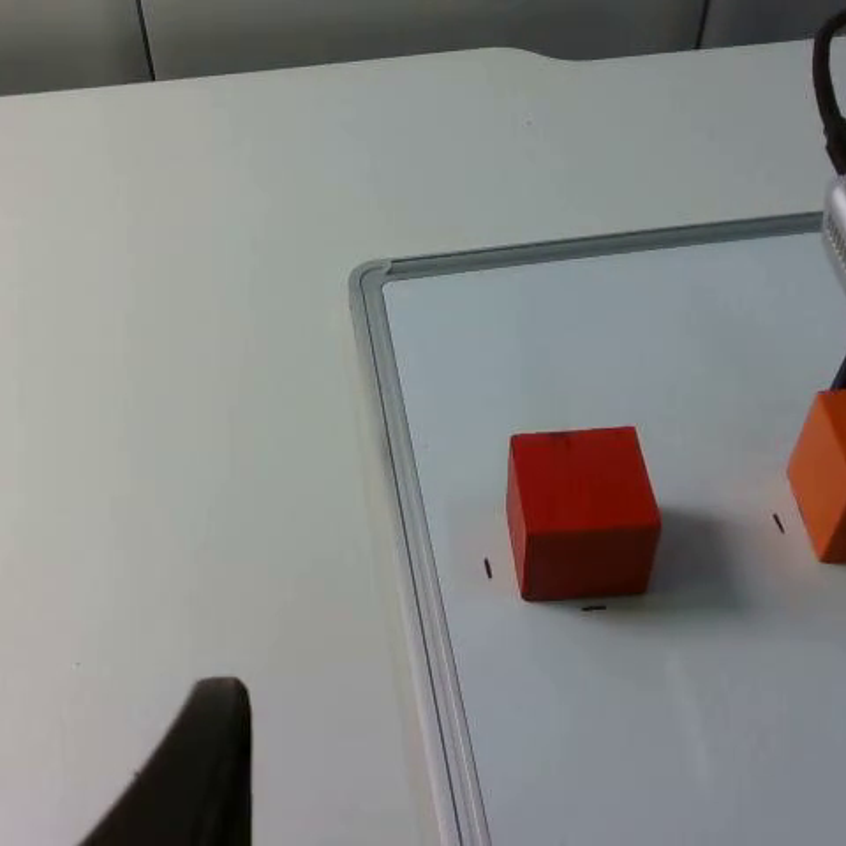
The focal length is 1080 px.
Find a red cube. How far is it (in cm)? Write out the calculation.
Position in the image: (582, 513)
Endpoints: (577, 431), (589, 598)
Size in the image = √((589 − 577)² + (598 − 431)²) = 167 px
Actual size ≈ 6.9 cm
Distance from the camera = focal length × actual size / size in the image = 1080 × 6.9 / 167 = 44.6 cm
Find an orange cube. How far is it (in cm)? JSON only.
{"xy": [829, 476], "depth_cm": 43.2}
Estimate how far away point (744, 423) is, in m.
0.502
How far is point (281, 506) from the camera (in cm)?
49.7
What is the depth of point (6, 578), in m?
0.483
